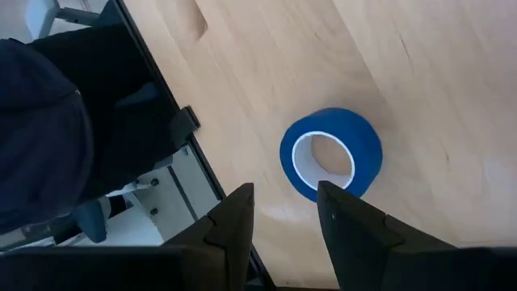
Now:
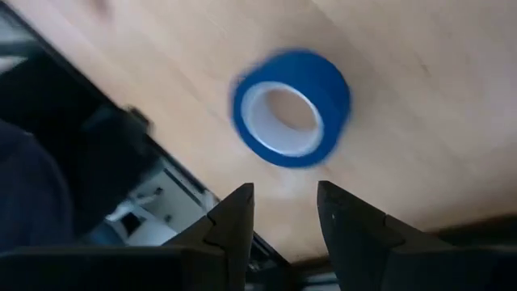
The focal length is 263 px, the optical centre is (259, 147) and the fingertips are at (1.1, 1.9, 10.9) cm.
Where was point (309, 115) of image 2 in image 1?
[347, 163]
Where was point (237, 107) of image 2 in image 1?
[287, 141]
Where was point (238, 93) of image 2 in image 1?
[292, 130]
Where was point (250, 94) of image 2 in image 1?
[301, 134]
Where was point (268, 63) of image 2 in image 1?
[321, 114]
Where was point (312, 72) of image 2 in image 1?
[356, 131]
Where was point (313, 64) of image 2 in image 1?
[359, 125]
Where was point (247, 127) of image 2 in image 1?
[290, 158]
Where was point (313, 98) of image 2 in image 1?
[351, 149]
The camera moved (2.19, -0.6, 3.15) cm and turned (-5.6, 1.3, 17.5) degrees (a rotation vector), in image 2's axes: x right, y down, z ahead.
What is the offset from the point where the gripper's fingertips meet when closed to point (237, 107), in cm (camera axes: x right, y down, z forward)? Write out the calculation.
In image 1: (287, 141)
Lens distortion: small
Without the rotation = (287, 141) rotated by (5.6, -1.3, -17.5) degrees = (274, 108)
Shift in x = 274 - 237 = 37 px
Pixels from centre = 274 - 259 = 15 px
Depth = (focal length × move right - pixels from centre × move ahead) / shift = (263 × 2.19 - 15 × 3.15) / 37 = (575.97 - 47.25) / 37 = 528.72 / 37 = 14.3 cm
Right of the camera = (x - centre x) × depth / focal length = (237 - 259) × 14.3 / 263 = -1.2 cm
Down from the camera = (y - centre y) × depth / focal length = (107 - 147) × 14.3 / 263 = -2.2 cm
Offset = (right, down, depth) - fingertips = (-1.2, -2.2, 14.3) - (1.1, 1.9, 10.9) = (-2.3, -4.1, 3.4) cm
Would closing now pinch that exact spot? no
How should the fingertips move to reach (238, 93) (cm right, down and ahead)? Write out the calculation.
In image 1: (292, 130)
Lens distortion: small
Without the rotation = (292, 130) rotated by (5.6, -1.3, -17.5) degrees = (276, 96)
Shift in x = 276 - 238 = 38 px
Pixels from centre = 276 - 259 = 17 px
Depth = (focal length × move right - pixels from centre × move ahead) / shift = (263 × 2.19 - 17 × 3.15) / 38 = (575.97 - 53.55) / 38 = 522.42 / 38 = 13.7 cm
Right of the camera = (x - centre x) × depth / focal length = (238 - 259) × 13.7 / 263 = -1.1 cm
Down from the camera = (y - centre y) × depth / focal length = (93 - 147) × 13.7 / 263 = -2.8 cm
Offset = (right, down, depth) - fingertips = (-1.1, -2.8, 13.7) - (1.1, 1.9, 10.9) = (-2.2, -4.7, 2.8) cm
Would closing now pinch that exact spot? no
